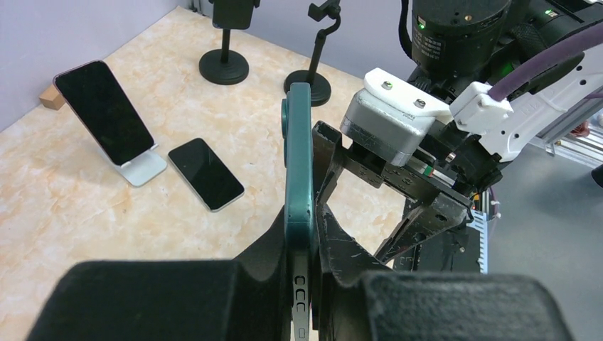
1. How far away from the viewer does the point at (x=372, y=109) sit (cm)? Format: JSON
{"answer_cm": 15.7}
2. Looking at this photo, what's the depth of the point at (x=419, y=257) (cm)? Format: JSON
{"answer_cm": 53.9}
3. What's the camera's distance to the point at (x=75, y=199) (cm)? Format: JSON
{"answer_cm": 47.9}
